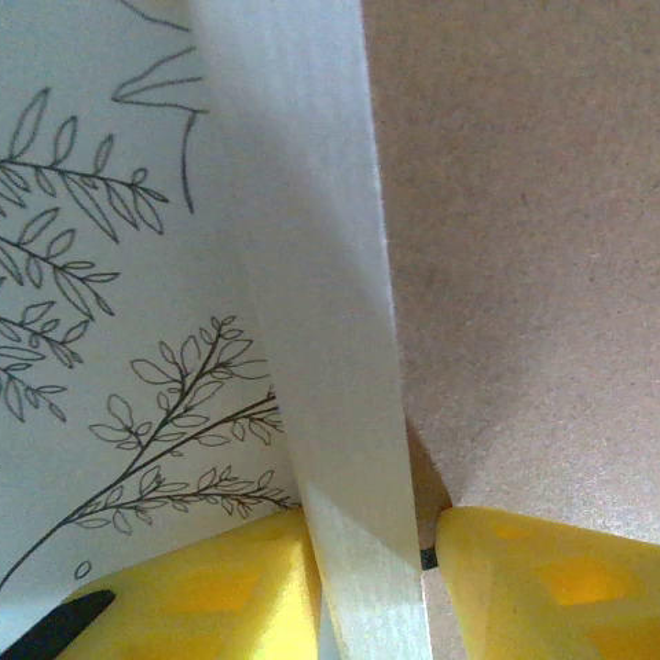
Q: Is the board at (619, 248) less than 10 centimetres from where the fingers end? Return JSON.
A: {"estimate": true}
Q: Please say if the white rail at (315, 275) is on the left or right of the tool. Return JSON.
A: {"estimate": "left"}
